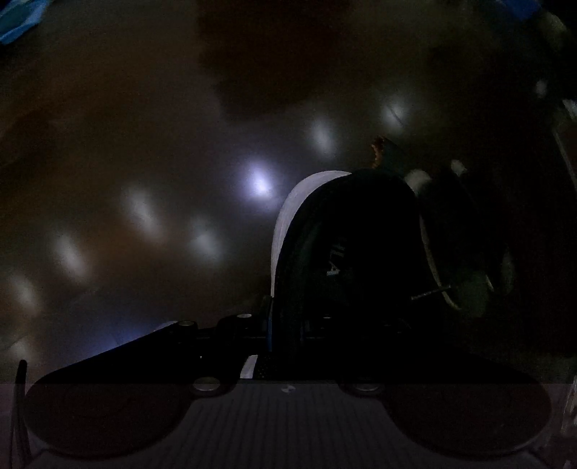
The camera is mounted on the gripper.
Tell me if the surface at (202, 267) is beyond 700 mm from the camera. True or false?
false
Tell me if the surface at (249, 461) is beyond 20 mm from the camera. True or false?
true
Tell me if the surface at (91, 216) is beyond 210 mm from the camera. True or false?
true
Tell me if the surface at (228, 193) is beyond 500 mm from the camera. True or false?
false
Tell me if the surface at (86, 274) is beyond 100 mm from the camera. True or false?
true
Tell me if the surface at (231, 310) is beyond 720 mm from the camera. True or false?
false
